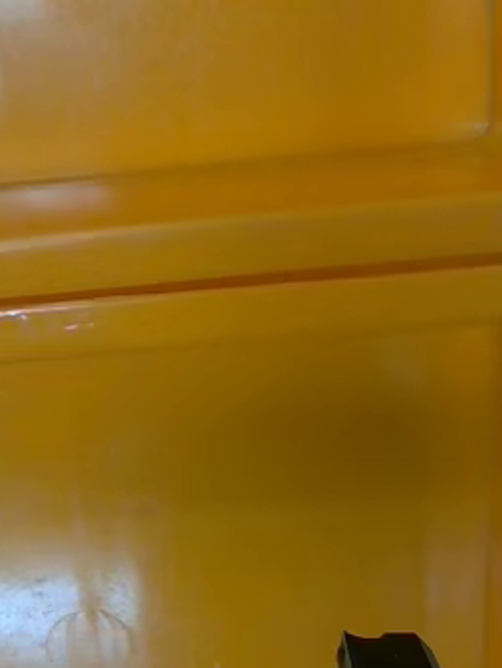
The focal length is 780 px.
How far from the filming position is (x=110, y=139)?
9.29 inches

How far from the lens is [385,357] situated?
0.886ft

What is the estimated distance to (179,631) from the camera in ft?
0.973

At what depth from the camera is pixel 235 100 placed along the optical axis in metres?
0.237

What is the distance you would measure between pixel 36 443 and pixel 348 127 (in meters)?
0.147

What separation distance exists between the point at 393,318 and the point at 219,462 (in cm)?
10.4

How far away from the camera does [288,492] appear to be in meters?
0.282

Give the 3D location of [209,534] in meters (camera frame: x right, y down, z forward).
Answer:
(-0.015, 0.072, 0.284)

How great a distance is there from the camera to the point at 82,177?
23.8 cm

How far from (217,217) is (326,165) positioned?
6.6 centimetres

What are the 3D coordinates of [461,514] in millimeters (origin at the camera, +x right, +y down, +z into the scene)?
(75, 65, 293)

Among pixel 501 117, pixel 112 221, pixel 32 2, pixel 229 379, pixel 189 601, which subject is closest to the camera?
pixel 112 221

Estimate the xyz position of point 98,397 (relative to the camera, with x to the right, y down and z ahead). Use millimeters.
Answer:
(-52, 21, 262)

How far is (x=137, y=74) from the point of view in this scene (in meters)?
0.231

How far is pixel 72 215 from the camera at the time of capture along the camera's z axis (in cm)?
19.9

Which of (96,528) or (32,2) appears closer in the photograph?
(32,2)

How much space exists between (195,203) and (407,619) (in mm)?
190

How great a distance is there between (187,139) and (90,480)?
0.400 feet

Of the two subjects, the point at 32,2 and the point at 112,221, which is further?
the point at 32,2

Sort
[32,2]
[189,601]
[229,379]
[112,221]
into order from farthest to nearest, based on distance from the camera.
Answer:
[189,601] > [229,379] > [32,2] > [112,221]

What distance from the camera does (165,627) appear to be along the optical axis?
11.62 inches

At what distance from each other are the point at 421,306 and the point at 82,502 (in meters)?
0.144

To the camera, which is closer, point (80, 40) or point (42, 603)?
point (80, 40)
